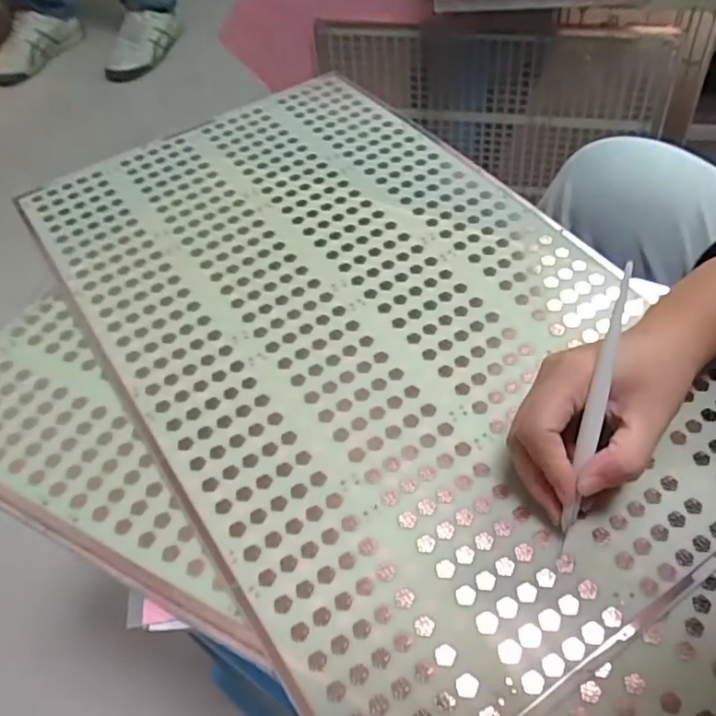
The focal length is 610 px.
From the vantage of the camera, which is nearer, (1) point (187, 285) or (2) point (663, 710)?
(2) point (663, 710)

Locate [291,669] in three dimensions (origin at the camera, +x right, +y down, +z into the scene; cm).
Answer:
(-3.3, 15.7, 29.5)

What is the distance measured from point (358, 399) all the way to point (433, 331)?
0.07m

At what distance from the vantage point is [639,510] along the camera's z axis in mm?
321

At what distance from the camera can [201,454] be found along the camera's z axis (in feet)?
1.24

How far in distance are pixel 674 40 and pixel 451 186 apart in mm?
346

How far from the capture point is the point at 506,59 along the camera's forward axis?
706 millimetres

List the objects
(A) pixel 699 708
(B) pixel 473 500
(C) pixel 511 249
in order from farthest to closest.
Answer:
(C) pixel 511 249 > (B) pixel 473 500 > (A) pixel 699 708

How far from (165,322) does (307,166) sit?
19.4cm

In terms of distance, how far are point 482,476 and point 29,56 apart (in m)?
1.65

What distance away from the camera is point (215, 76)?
1256 millimetres

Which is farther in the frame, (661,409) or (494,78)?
(494,78)

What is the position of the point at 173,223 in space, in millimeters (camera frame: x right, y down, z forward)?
(-145, -103, 529)

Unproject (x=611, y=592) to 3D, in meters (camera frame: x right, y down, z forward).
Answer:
(0.132, 0.122, 0.294)

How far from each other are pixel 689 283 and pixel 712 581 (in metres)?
0.17

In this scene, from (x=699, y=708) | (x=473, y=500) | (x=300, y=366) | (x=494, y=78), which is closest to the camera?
(x=699, y=708)

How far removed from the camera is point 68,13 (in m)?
1.61

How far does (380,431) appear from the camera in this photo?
14.65 inches

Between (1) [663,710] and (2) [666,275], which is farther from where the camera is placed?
(2) [666,275]

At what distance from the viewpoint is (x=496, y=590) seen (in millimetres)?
303

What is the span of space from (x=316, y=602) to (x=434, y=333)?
193 mm

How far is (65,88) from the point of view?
152.2 cm

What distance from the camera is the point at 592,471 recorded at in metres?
0.29
